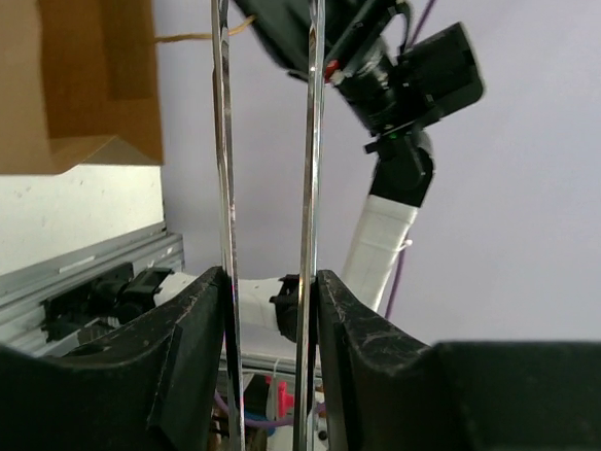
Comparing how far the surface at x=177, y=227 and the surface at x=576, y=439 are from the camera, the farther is the surface at x=177, y=227.
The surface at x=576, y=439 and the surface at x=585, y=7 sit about 88.7 cm from each other.
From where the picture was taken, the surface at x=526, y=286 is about 80.6 cm away.
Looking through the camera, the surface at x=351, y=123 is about 80.1 cm away.
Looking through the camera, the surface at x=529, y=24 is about 71.0 cm away.
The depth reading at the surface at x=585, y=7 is 69.1 cm.
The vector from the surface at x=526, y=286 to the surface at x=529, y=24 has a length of 48.1 cm.
